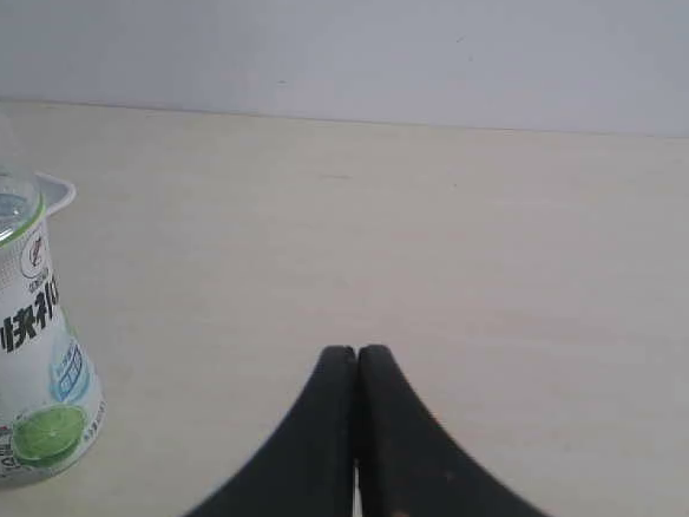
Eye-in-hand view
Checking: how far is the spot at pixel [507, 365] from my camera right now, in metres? The depth is 0.375 m.
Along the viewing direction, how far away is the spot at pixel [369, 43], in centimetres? Roughly 60.8 cm from the viewpoint.
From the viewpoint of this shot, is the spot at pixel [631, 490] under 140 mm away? no
